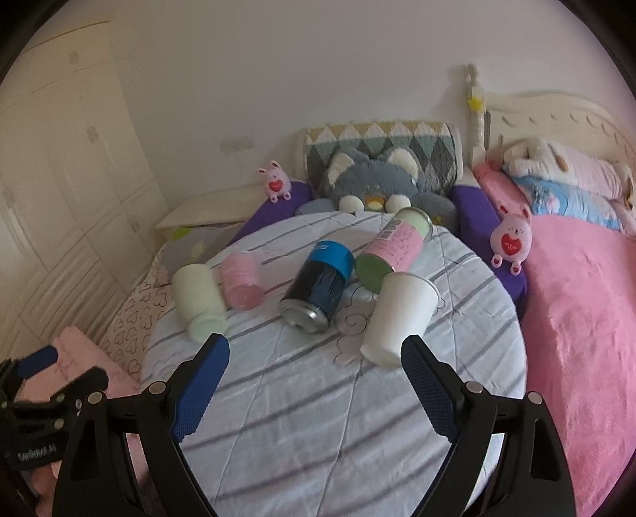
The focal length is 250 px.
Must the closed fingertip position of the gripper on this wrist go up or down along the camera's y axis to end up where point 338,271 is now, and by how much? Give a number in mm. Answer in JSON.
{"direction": "up", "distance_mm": 38}

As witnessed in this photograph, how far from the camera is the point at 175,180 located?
1.631 m

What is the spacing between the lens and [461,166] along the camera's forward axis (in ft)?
2.671

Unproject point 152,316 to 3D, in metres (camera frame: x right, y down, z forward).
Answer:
(-0.818, 0.221, 1.037)

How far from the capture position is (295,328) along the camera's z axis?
312 mm

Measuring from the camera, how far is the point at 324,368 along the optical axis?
0.857ft

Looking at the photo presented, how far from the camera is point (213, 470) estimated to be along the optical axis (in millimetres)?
181

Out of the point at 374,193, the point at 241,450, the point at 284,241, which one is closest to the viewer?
the point at 241,450

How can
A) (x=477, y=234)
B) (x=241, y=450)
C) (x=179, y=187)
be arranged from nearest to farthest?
(x=241, y=450)
(x=477, y=234)
(x=179, y=187)

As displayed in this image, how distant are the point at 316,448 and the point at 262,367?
0.119m

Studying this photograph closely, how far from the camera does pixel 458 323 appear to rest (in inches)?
10.17

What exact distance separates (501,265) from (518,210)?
0.363 meters

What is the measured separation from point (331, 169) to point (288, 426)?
3.070 ft

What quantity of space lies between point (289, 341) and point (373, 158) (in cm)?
86.6

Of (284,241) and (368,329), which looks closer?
(368,329)

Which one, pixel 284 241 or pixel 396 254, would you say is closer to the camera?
pixel 396 254

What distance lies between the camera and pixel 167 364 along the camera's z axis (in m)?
0.296

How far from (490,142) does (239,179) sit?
1.471 m

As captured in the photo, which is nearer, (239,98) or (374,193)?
(374,193)

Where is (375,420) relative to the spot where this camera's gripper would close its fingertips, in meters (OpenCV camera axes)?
(0.059, 0.107, 0.073)

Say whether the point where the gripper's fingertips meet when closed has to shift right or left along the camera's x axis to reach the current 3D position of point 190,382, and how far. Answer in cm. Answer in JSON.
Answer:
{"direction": "left", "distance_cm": 4.7}

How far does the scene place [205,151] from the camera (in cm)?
138.2

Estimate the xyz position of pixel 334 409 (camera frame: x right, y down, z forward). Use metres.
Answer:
(0.021, 0.139, 0.222)

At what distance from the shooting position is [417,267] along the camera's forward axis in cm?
34.5

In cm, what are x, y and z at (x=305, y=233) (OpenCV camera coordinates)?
(-1.6, -7.6, 47.0)

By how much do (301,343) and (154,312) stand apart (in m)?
1.110

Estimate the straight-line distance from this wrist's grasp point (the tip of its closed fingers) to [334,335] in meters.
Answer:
0.169
